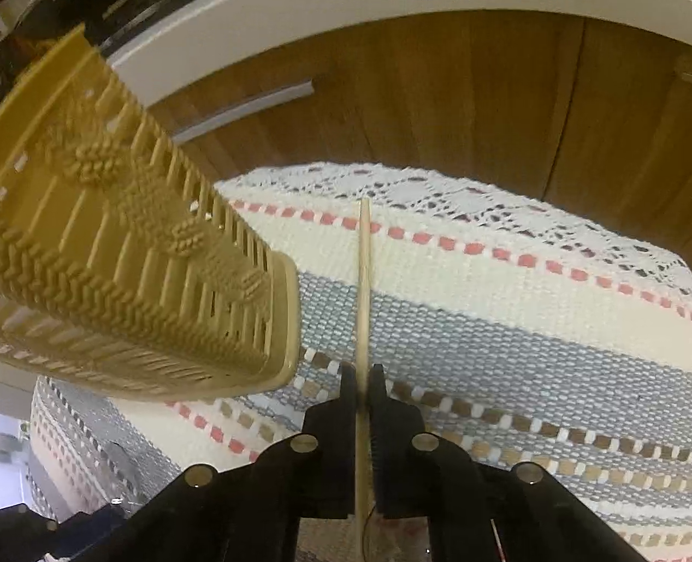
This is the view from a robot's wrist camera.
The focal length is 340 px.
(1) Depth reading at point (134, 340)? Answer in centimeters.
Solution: ~7.7 cm
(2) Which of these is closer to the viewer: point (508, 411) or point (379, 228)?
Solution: Point (508, 411)
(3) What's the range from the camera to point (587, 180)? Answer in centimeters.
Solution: ~32.5 cm
